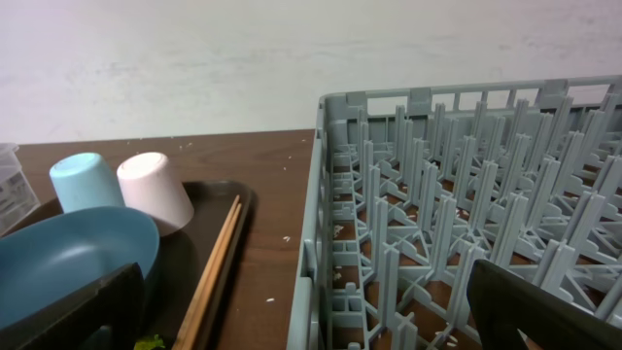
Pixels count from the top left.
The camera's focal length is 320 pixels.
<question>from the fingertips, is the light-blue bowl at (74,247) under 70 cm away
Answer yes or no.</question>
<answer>yes</answer>
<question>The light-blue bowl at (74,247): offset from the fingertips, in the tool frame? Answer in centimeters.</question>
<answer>left 26.4 cm, down 15.0 cm and forward 21.2 cm</answer>
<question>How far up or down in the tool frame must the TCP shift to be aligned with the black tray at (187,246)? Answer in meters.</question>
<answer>down 0.152 m</answer>
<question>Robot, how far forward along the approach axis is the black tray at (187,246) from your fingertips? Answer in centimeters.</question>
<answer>roughly 21.7 cm</answer>
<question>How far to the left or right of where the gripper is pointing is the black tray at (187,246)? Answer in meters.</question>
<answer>left 0.138 m</answer>
